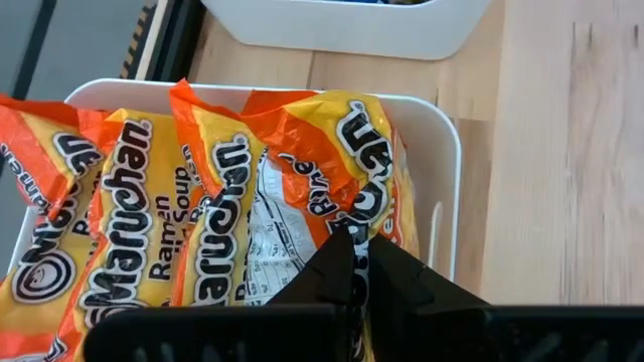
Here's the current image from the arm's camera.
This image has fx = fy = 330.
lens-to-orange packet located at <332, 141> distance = 0.113 meters
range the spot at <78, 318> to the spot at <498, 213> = 0.218 meters
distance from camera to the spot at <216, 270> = 0.122 meters
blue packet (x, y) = Blue packet not visible
